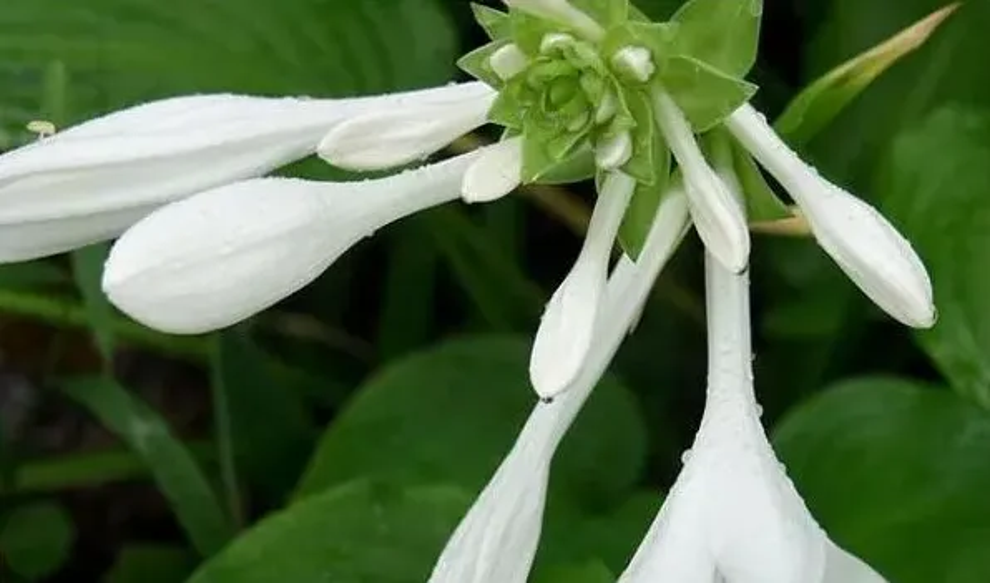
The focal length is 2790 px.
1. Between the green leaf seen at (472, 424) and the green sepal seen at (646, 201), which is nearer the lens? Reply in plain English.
Checking the green sepal seen at (646, 201) against the green leaf seen at (472, 424), the one with less depth is the green sepal.
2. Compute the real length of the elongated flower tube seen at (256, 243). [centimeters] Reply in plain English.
The length of the elongated flower tube seen at (256, 243) is about 7.6 cm.
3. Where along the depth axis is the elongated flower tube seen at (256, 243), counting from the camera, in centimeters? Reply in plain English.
The camera sees the elongated flower tube seen at (256, 243) at a depth of 54.4 cm.
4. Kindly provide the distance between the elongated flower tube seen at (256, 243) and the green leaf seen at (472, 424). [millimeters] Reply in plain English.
The real-world distance between the elongated flower tube seen at (256, 243) and the green leaf seen at (472, 424) is approximately 259 mm.
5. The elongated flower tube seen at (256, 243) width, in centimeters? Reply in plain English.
The elongated flower tube seen at (256, 243) is approximately 2.4 cm in width.
